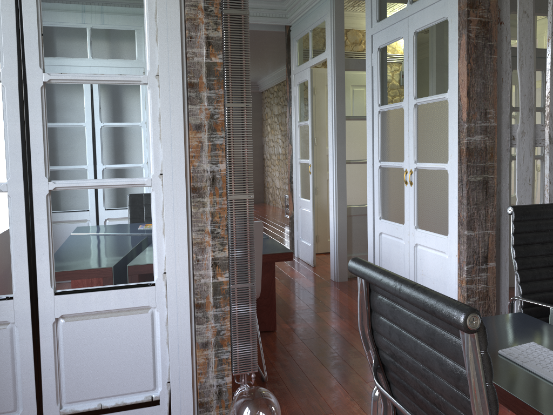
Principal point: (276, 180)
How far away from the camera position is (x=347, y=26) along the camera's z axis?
5.91 m

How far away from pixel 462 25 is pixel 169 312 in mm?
1917

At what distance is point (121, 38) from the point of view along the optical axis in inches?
78.1

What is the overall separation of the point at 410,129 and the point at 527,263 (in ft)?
4.73

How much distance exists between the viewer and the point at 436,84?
302cm

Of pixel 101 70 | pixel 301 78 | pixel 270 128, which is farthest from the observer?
pixel 270 128

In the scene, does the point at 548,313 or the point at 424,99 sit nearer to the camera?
the point at 548,313

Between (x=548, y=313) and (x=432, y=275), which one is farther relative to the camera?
(x=432, y=275)

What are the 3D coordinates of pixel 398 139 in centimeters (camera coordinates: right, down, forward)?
(89, -30, 348)

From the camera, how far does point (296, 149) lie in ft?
18.6

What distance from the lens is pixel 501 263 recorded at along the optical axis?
8.10 ft

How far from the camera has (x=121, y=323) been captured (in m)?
2.04

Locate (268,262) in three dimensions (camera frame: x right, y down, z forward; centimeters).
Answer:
(-5, 50, 294)

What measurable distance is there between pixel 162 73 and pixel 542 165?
12.4ft

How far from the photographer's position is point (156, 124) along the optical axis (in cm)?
203

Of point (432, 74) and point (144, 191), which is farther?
point (432, 74)

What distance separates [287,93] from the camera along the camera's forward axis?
5.98 meters

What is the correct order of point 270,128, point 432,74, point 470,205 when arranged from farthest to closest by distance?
point 270,128
point 432,74
point 470,205

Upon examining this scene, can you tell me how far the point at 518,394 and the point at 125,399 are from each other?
5.32 feet

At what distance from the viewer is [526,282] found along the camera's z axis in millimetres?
2021

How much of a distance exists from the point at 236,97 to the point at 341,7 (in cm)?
287

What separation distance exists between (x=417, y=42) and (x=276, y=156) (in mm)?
7769

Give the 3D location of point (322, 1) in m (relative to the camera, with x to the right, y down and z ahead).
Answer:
(0.46, -1.76, 4.72)
